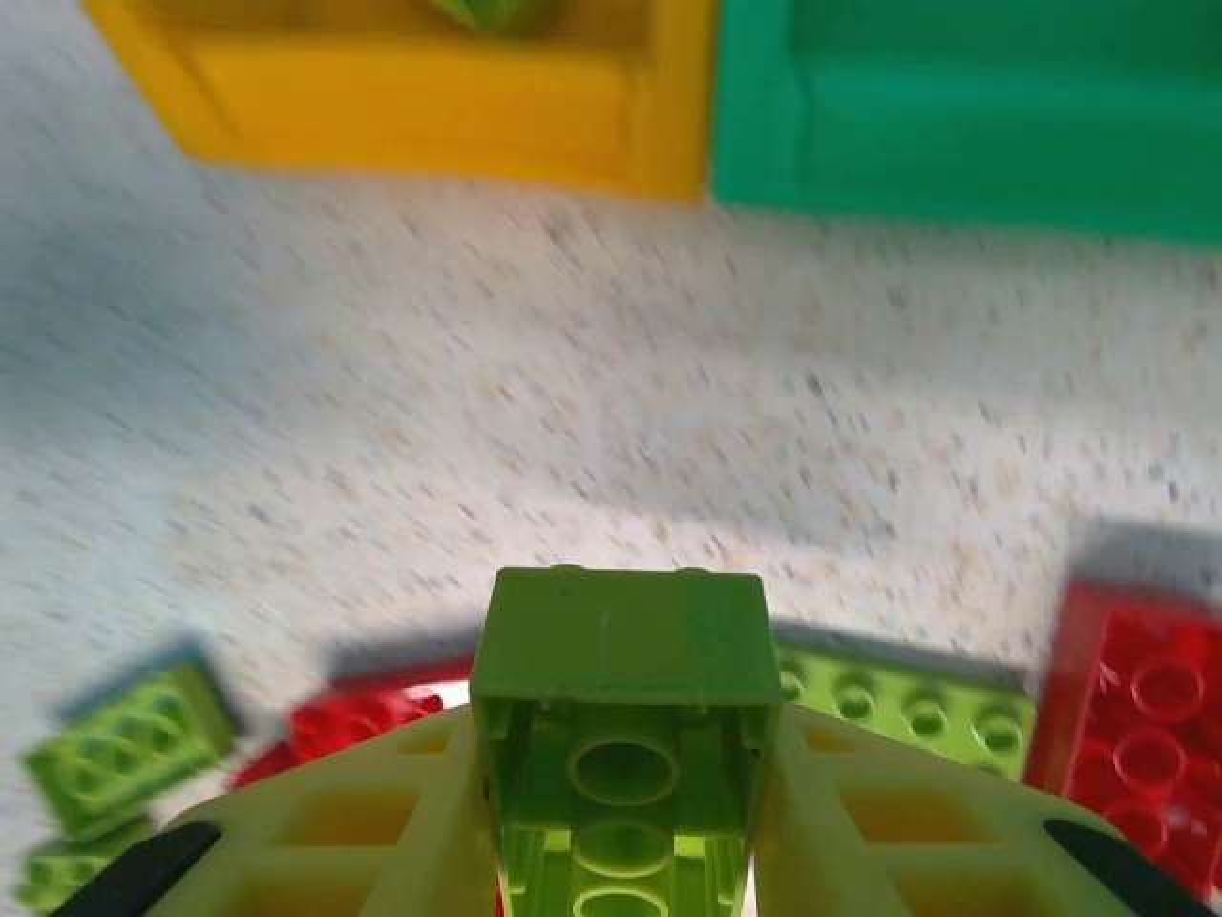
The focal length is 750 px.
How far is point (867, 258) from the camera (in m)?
0.17
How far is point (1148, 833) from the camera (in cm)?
15.5
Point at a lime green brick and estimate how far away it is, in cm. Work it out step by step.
Position in the image: (167, 730)
Endpoints: (107, 708), (159, 792)
Apparent size = √((159 - 107)² + (792 - 708)²) = 99 px
Real size ≈ 2.9 cm
Distance from the camera = focal length · real size / apparent size = 750 · 2.9 / 99 = 22.0 cm
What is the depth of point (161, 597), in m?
0.22
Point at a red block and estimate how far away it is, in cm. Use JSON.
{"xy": [1127, 744], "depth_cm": 15.3}
